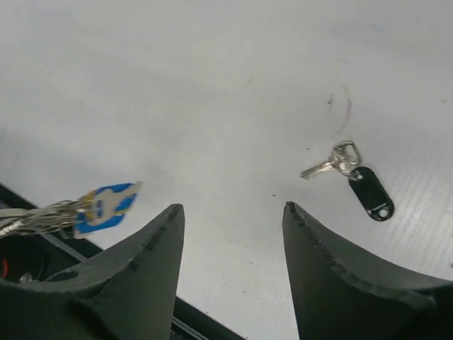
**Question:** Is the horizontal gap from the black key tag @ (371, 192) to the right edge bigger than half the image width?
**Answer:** no

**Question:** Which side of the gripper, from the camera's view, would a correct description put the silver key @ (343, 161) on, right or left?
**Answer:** right

